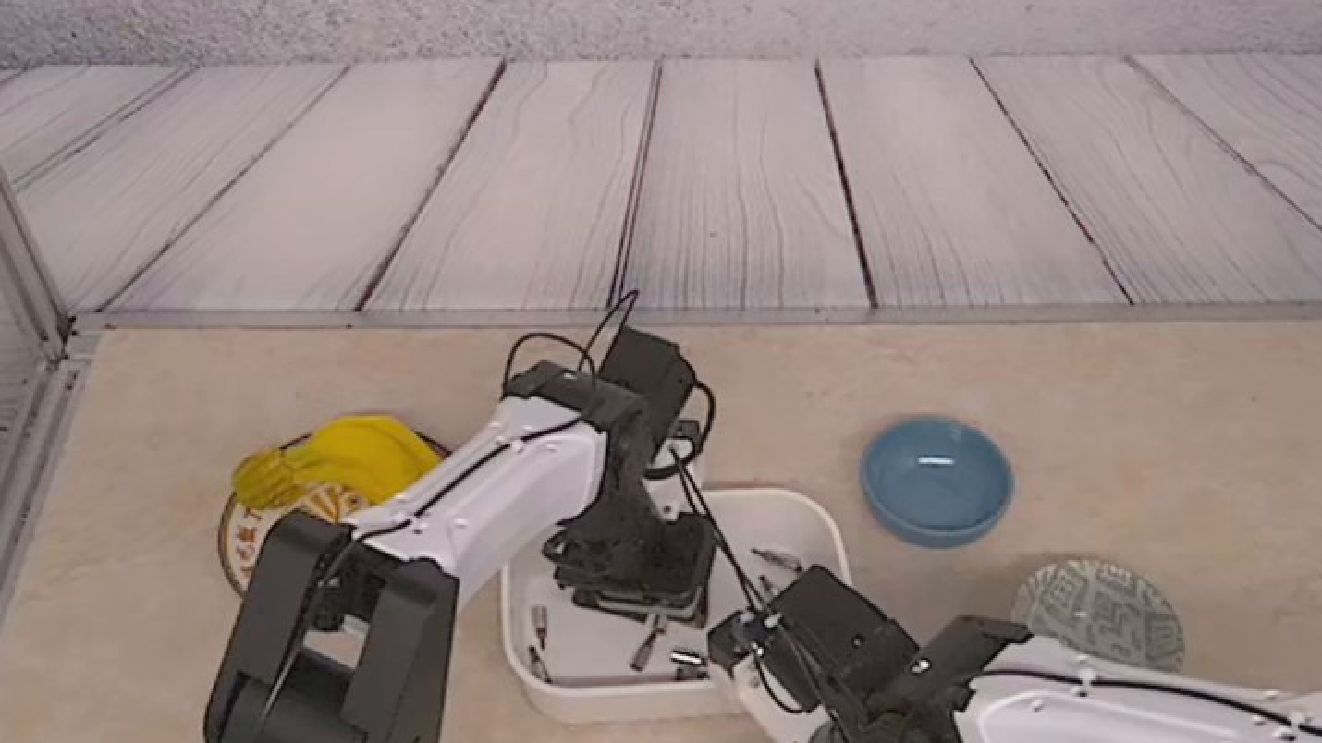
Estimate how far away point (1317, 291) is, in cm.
125.6
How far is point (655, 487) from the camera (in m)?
0.961
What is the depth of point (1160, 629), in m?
0.980
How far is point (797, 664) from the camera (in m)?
0.743
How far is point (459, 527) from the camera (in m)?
0.664
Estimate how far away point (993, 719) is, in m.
0.629
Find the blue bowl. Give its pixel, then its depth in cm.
(942, 485), 109.2 cm
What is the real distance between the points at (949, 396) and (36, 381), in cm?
80.8
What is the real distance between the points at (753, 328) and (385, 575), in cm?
65.8
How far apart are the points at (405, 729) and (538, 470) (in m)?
0.163
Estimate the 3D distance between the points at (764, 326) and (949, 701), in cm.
64.1
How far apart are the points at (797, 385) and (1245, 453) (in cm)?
36.8
